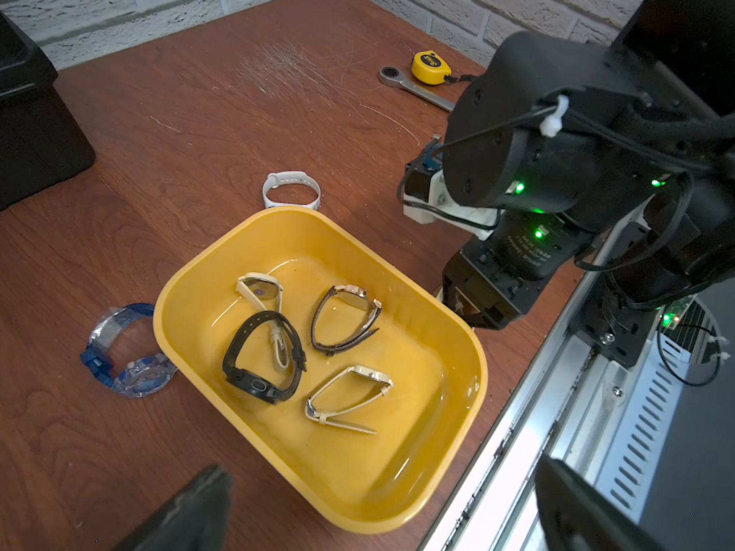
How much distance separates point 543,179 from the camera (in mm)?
155

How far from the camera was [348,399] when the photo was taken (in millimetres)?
283

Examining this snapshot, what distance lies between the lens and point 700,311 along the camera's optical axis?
345 mm

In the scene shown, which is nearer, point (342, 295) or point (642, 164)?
point (642, 164)

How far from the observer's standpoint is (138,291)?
12.96 inches

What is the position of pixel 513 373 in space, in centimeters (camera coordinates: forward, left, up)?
(30.8, -14.5, -9.2)

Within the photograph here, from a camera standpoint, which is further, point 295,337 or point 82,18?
point 82,18

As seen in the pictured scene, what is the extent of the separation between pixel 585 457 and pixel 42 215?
0.58 meters

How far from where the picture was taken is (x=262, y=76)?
1.726ft

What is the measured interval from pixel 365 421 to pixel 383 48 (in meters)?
0.60

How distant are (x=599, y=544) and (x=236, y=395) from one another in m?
0.27

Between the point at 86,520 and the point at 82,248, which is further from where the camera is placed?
the point at 82,248

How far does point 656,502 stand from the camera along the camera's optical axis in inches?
9.98

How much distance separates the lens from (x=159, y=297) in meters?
0.25

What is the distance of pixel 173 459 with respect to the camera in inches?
10.20

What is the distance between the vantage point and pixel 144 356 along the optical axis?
298mm

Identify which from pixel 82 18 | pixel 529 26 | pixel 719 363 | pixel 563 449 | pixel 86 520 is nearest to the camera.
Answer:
pixel 86 520

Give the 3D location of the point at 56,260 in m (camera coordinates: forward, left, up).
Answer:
(0.341, 0.306, 0.013)

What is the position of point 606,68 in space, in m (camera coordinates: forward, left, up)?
(0.138, -0.105, 0.085)

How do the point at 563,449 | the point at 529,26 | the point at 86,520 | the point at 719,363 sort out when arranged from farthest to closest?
the point at 529,26, the point at 719,363, the point at 563,449, the point at 86,520

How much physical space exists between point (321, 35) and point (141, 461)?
0.65m

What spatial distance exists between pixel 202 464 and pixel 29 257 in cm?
26.9

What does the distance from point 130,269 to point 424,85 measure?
1.604 feet
